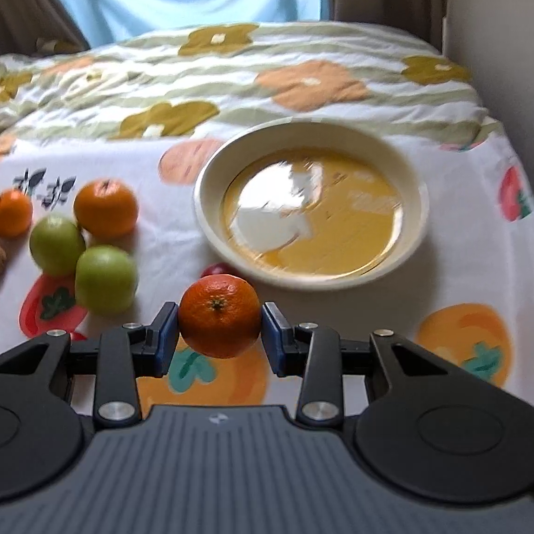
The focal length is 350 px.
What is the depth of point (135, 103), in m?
0.905
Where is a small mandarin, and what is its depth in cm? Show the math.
Location: (220, 317)
Edges: (177, 316), (261, 316)
Span in pixels = 261 - 177 = 84 px
Real span: about 3.1 cm
Depth = focal length * real span / span in pixels = 350 * 3.1 / 84 = 12.9 cm
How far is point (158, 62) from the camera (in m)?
1.069
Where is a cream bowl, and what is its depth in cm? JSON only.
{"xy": [310, 166], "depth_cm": 33.1}
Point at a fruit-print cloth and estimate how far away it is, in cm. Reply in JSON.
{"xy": [468, 268], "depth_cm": 23.3}
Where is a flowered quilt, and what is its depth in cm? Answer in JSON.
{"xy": [213, 69], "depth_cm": 94.0}
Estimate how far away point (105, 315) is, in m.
0.254
